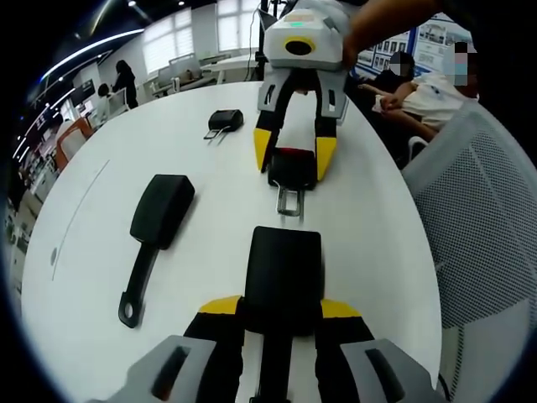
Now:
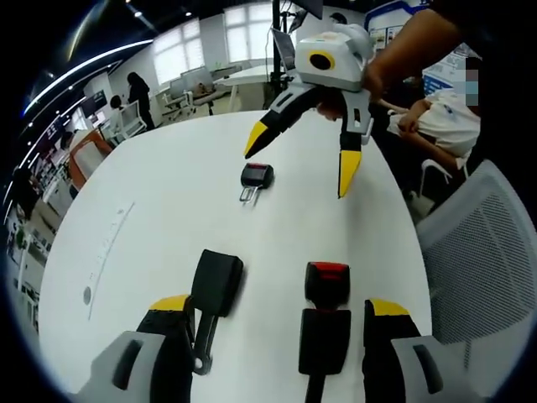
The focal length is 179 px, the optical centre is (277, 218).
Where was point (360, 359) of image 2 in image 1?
hidden
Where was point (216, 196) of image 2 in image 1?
[182, 142]
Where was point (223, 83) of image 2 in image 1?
[210, 69]
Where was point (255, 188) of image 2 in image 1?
[221, 129]
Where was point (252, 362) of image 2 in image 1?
[189, 312]
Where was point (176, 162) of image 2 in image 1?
[152, 124]
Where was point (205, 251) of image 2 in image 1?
[155, 176]
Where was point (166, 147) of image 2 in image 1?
[146, 116]
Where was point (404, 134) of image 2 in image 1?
[388, 113]
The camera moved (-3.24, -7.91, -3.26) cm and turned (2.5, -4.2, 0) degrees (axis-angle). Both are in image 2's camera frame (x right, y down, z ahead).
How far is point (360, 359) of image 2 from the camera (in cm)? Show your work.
In image 1: hidden, so can't triangulate
Estimated depth ≈ 13.9 cm
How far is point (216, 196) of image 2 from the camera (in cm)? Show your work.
In image 1: (182, 142)
Lens distortion: too large to triangulate
Estimated depth ≈ 29.7 cm
